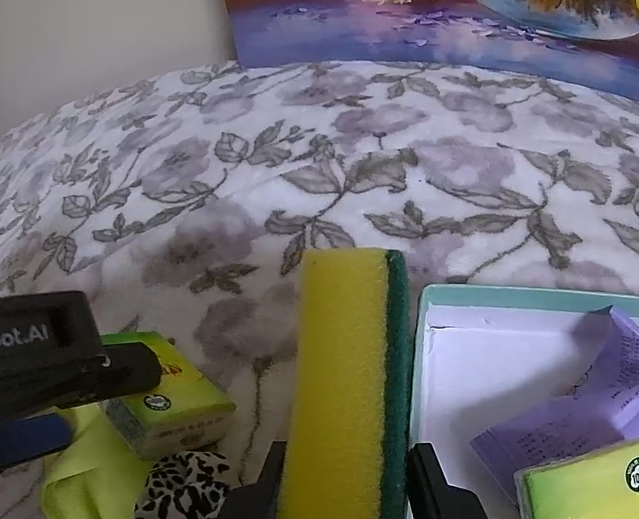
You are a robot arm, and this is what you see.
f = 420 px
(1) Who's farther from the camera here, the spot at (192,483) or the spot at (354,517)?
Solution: spot at (192,483)
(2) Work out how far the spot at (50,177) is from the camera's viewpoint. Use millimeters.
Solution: 376
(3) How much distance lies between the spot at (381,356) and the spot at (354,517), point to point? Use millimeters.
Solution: 37
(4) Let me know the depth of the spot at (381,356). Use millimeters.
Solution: 93
